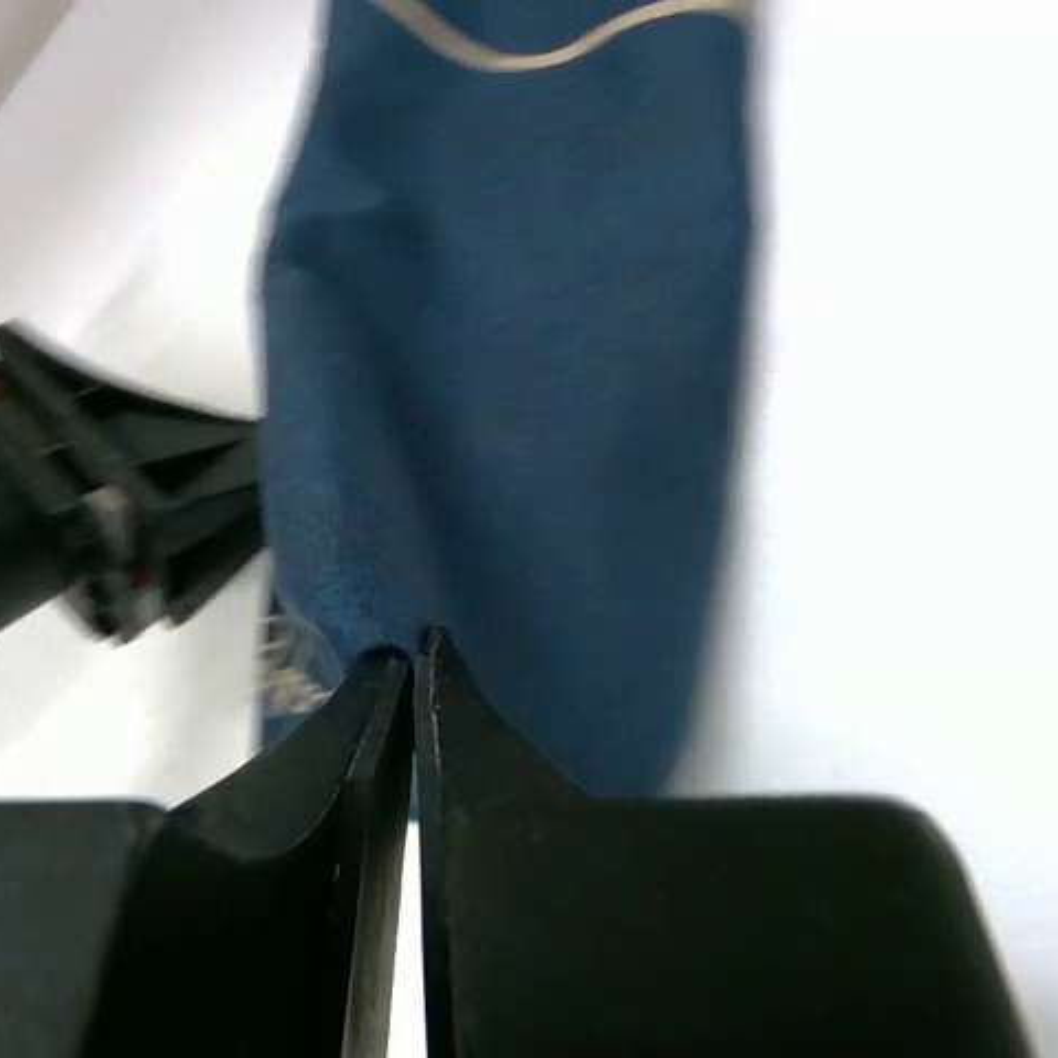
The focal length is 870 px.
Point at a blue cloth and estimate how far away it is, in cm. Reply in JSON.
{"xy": [505, 265], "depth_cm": 27.0}
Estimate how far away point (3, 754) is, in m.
0.474
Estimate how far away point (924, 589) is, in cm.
21.0
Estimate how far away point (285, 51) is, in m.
0.390
